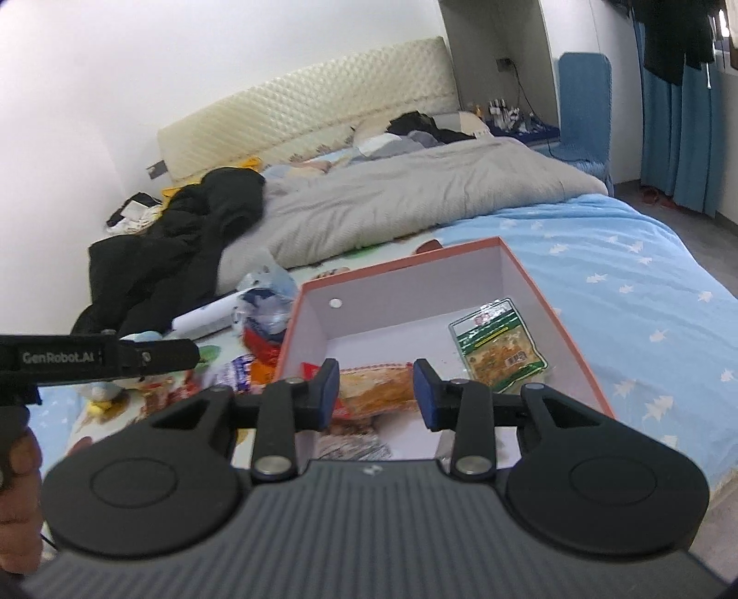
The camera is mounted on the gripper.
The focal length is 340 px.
- i need the depth for the spot at pixel (188, 118)
- 5.3 feet
- i need the depth for the spot at pixel (511, 75)
- 5.3 feet
- i need the depth for the spot at pixel (288, 425)
- 0.2 feet
- i need the depth for the spot at pixel (83, 241)
- 4.6 feet
- i need the depth for the spot at pixel (225, 35)
- 4.7 feet
- i need the depth for the spot at pixel (311, 151)
- 5.9 feet
